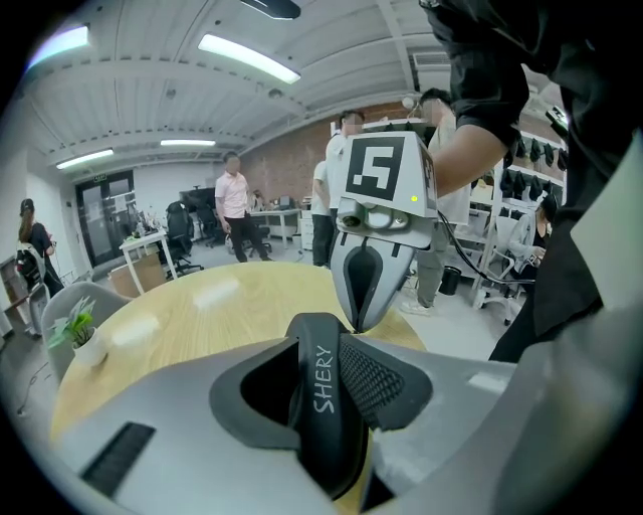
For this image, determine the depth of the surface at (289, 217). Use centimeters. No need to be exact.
376 centimeters
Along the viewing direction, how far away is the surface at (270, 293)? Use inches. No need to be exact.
11 inches
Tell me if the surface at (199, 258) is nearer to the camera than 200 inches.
Yes
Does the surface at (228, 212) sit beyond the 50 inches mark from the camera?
Yes
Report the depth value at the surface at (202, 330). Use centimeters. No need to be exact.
19 centimeters
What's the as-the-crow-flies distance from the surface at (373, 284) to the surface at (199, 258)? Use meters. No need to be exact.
4.02 meters
